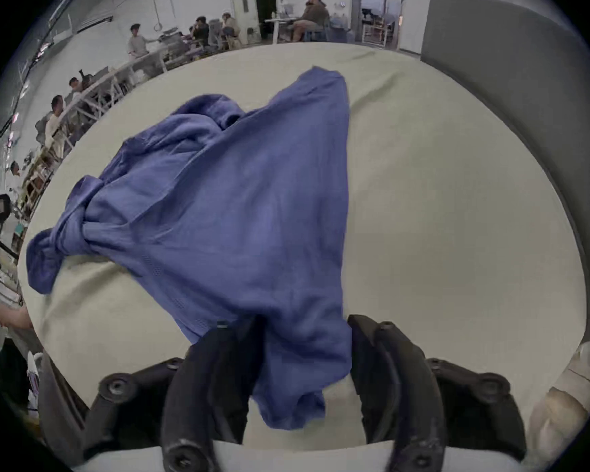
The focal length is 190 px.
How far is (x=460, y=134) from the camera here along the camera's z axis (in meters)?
0.20

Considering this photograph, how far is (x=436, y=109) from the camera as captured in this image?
24.0 cm

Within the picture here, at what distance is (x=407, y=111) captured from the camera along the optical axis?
22.9cm

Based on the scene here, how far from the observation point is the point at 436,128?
208 mm

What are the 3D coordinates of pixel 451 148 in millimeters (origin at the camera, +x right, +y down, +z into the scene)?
(224, -125, 194)

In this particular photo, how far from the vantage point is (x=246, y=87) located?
11.87 inches

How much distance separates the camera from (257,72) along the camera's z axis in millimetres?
356

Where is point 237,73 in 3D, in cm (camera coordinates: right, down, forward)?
(-15.8, -43.0, 37.5)

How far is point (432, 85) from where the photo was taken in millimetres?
323

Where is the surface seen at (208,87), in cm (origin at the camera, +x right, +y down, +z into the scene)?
(-21.4, -35.6, 34.1)

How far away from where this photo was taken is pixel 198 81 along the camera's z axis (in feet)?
1.29

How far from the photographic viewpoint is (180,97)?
0.34 metres
